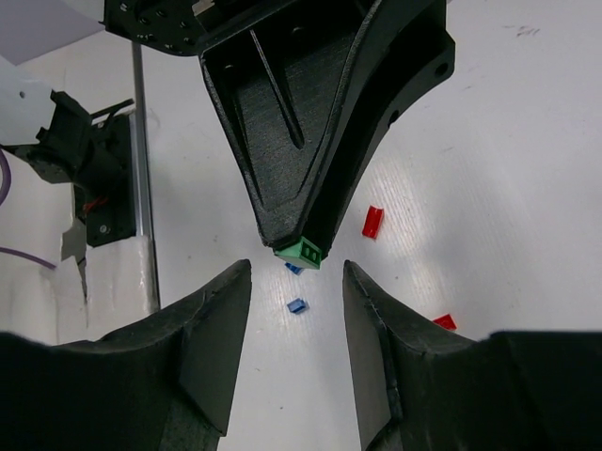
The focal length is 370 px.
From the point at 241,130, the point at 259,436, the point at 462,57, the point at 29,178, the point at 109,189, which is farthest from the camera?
the point at 29,178

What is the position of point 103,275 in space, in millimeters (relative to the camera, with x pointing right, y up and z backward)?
(-267, -68, -478)

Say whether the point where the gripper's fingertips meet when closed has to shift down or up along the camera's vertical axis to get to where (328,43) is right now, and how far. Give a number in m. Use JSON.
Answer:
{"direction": "up", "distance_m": 0.086}

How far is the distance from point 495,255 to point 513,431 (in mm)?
389

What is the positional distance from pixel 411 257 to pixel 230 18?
0.32 meters

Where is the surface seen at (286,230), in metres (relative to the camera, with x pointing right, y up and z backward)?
(-0.007, -0.002, -0.124)

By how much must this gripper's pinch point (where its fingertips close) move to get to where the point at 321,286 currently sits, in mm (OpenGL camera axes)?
(19, -51, -262)

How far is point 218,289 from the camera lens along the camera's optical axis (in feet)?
0.36

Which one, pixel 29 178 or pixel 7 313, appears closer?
pixel 7 313

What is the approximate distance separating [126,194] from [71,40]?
1.166 ft

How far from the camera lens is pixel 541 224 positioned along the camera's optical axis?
377 millimetres

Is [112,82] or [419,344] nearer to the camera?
[419,344]

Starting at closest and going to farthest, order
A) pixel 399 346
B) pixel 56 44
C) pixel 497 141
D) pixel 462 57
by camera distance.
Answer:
pixel 399 346, pixel 497 141, pixel 462 57, pixel 56 44

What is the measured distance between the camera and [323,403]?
14.65 inches

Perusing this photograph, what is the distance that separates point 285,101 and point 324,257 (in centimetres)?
6.1

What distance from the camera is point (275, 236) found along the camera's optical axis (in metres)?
0.12

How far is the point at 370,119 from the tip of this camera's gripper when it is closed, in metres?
0.07

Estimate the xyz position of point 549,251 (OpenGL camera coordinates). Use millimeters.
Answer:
(242, -28, -367)

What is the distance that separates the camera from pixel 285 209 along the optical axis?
12.6cm

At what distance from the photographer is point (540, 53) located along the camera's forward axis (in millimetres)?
438

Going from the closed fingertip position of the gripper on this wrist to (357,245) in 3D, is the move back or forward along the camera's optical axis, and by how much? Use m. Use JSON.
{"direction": "forward", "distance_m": 0.267}

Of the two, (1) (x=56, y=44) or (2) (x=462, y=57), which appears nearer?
(2) (x=462, y=57)

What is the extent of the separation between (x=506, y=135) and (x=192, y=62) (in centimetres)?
45.9

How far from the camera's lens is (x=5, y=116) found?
13.87 inches

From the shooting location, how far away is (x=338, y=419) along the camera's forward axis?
364 mm

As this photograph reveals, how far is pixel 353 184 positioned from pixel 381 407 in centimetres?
9.8

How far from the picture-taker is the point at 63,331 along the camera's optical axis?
473 mm
